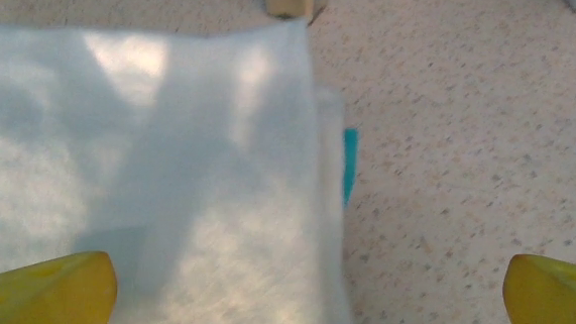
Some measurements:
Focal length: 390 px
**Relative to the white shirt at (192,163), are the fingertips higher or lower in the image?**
lower

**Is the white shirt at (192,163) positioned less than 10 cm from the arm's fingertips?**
yes

